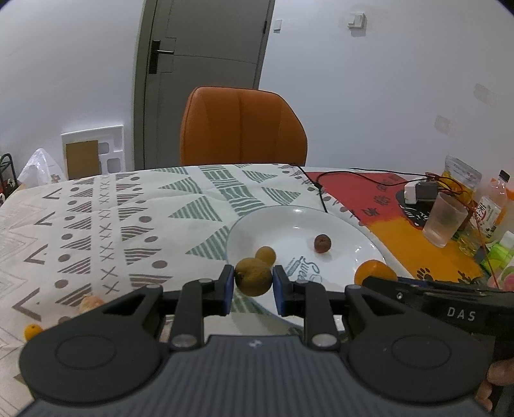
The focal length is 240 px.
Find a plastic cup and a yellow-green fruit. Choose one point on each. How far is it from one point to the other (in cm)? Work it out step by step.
Plastic cup: pixel (448, 213), depth ≈ 37.2 cm
Yellow-green fruit: pixel (254, 280), depth ≈ 13.1 cm
Offset in the image plane ≈ 40.1 cm
Depth offset = 37.2 − 13.1 = 24.1 cm
Distance = √(offset in the image plane² + depth offset²) = √(40.1² + 24.1²) = 46.8 cm
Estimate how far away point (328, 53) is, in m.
0.973
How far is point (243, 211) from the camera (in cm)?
37.9
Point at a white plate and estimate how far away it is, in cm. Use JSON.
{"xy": [289, 229], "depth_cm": 33.7}
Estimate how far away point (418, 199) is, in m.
0.542
